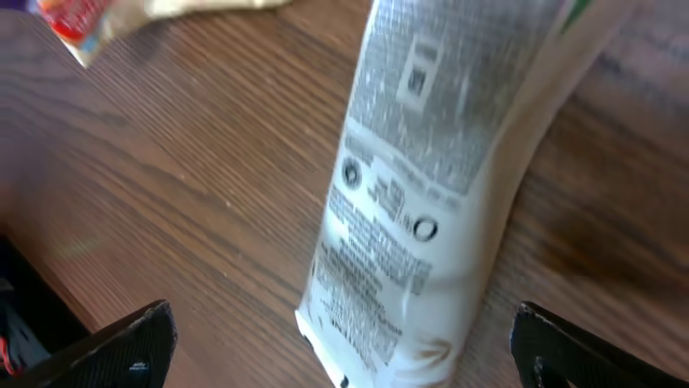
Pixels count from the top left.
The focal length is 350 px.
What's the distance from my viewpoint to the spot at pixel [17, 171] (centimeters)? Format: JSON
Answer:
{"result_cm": 27.9}
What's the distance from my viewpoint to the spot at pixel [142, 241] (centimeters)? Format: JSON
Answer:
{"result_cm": 21.8}
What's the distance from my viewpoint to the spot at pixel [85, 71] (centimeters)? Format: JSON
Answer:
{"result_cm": 20.2}
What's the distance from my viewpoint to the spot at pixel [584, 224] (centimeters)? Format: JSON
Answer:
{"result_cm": 10.3}
